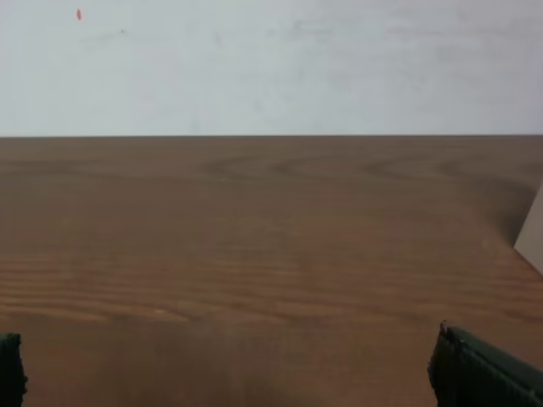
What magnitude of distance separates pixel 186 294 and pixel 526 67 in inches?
21.12

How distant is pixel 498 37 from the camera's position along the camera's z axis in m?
0.57

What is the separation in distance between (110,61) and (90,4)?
71 millimetres

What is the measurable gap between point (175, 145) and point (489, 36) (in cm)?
42.6

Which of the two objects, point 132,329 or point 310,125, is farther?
point 310,125

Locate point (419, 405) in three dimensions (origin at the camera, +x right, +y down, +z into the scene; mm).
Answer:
(90, 124, 274)

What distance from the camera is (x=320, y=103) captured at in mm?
601

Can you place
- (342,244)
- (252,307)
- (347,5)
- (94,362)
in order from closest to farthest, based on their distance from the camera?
1. (94,362)
2. (252,307)
3. (342,244)
4. (347,5)

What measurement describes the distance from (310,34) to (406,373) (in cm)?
41.6

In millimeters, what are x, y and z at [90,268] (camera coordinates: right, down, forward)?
(-160, 57, 362)

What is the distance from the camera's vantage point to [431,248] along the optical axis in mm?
410

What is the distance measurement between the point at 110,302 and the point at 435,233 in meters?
0.31

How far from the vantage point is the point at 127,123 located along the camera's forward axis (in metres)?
0.59

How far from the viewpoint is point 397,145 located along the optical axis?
1.983 ft

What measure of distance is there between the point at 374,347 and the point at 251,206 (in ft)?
0.66

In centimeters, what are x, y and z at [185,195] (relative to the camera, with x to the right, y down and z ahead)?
(-9.7, -0.9, 47.1)

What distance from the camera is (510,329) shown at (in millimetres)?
332

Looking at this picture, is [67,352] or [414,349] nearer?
[67,352]

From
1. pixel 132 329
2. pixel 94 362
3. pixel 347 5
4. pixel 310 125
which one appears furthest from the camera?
pixel 310 125

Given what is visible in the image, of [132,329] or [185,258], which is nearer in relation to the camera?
[132,329]

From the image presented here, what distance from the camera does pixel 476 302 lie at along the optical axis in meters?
0.35

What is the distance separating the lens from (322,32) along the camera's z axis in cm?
54.9

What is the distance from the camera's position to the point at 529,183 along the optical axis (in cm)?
52.6
